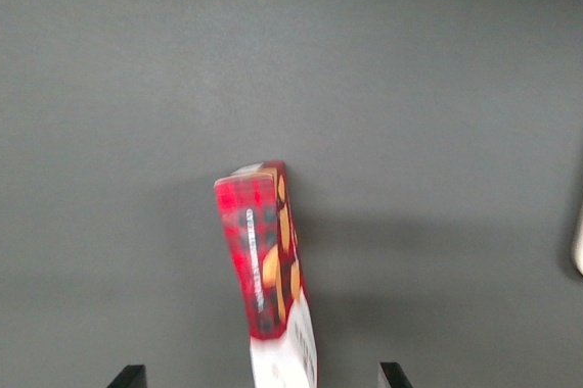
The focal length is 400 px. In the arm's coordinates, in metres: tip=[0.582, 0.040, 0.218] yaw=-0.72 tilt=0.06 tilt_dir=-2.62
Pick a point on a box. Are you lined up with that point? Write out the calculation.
Box: pixel (269, 280)
Spot straight below the gripper: (274, 273)
Gap right in the picture: about -0.003 m
Gap up in the picture: about -0.004 m
Picture right, in the arm's axes = (cos(yaw), sin(yaw)) = (cos(-0.72), sin(-0.72)) = (0.752, -0.659)
Picture up, in the arm's axes = (-sin(yaw), cos(yaw)) = (0.659, 0.752)
Move = gap right * picture right + gap up * picture up = -0.003 * (0.752, -0.659) + (-0.004) * (0.659, 0.752) = (-0.005, -0.001) m
Target = tip + move = (0.582, 0.040) + (-0.005, -0.001) = (0.577, 0.039) m
Distance to move = sqrt((-0.005)^2 + (-0.001)^2) = 0.005 m
Lined up (within 0.02 m)? 0.005 < 0.02, so yes
